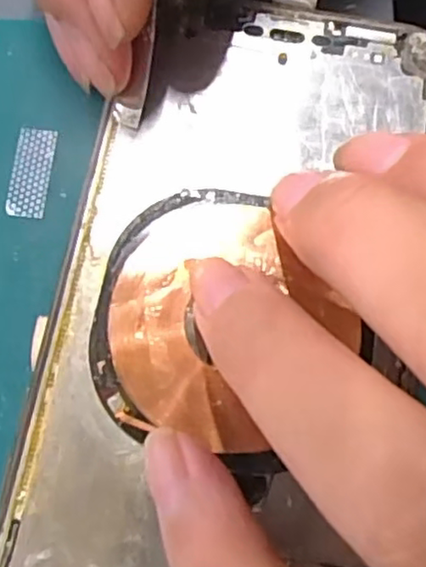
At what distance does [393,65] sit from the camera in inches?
5.36

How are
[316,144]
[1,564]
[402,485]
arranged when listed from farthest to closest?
[316,144], [1,564], [402,485]

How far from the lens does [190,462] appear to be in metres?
0.100

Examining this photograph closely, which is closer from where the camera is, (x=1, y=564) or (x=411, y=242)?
(x=411, y=242)

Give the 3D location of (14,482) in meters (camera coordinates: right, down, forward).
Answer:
(-0.036, 0.036, 0.115)

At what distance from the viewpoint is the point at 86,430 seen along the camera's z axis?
11.7cm

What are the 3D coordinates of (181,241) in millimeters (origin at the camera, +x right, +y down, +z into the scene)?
(-6, -8, 126)

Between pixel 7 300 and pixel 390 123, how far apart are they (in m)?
0.087

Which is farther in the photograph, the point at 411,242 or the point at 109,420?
the point at 109,420

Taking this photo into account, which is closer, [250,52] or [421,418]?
[421,418]

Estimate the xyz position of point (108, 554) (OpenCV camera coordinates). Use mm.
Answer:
(-18, 47, 111)

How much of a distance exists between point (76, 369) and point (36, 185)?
4.3 centimetres

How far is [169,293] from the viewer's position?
12.4cm

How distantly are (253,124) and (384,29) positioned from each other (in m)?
0.036

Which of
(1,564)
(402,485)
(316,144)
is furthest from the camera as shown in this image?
(316,144)

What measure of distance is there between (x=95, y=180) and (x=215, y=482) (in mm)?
64

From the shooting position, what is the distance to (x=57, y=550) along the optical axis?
0.111 metres

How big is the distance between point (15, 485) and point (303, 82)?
0.319 feet

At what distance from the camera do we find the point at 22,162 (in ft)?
0.449

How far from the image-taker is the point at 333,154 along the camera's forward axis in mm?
131

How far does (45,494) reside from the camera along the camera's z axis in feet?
0.374

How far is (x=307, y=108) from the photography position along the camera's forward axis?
13.4 centimetres

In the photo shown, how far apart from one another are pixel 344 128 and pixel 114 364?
0.067 metres
